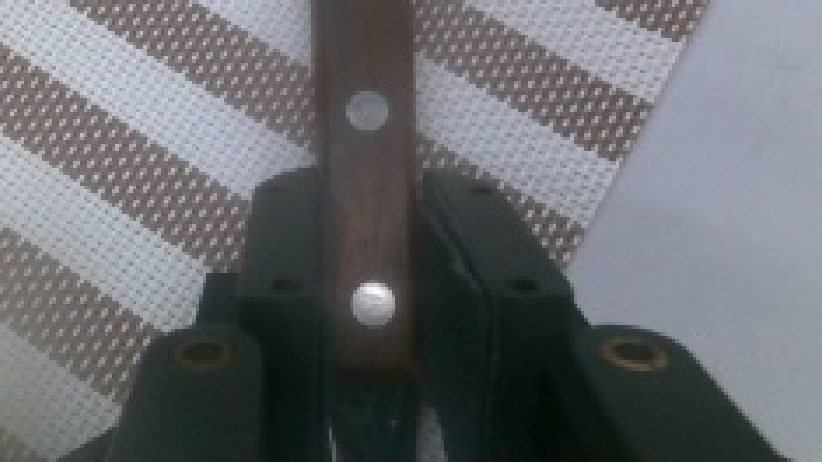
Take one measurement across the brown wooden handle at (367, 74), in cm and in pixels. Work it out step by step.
Real span: about 1.1 cm
Edge pixels: (317, 76), (412, 73)
Apparent span = sqrt((412 - 317)^2 + (76 - 73)^2) = 95 px
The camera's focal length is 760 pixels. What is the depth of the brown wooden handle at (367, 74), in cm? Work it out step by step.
Distance = focal length * real span / apparent span = 760 * 1.1 / 95 = 8.8 cm
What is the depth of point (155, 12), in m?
0.120
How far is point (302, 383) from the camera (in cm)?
7.1
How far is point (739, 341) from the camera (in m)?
0.106
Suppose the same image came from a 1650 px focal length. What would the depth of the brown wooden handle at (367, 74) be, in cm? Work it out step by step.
Distance = focal length * real span / apparent span = 1650 * 1.1 / 95 = 19.1 cm
